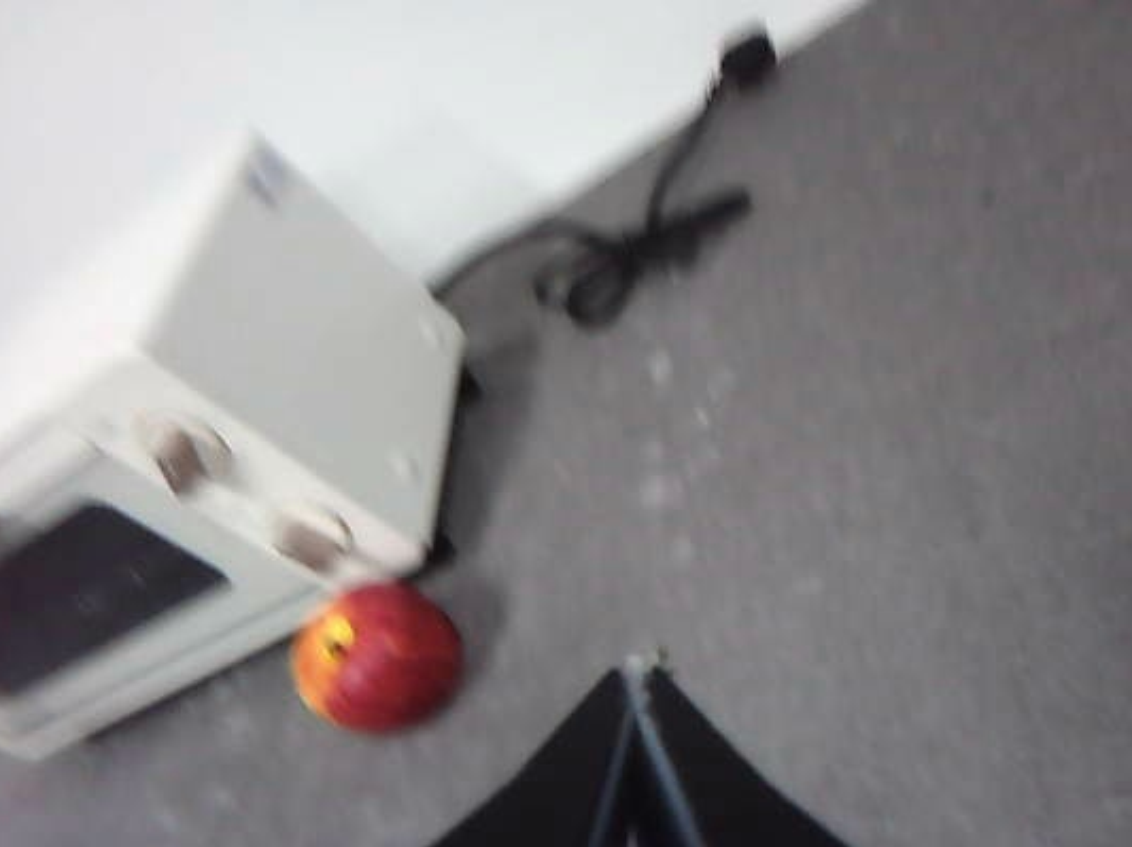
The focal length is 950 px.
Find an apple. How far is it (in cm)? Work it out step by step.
Pixel: (379, 657)
Edge pixels: (319, 716), (440, 607)
Size in pixels = √((440 − 319)² + (716 − 607)²) = 163 px
True size ≈ 7.4 cm
Depth = focal length × true size / size in pixels = 950 × 7.4 / 163 = 43.1 cm
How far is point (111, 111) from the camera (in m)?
0.698
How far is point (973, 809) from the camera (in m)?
0.297
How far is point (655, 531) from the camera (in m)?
0.458
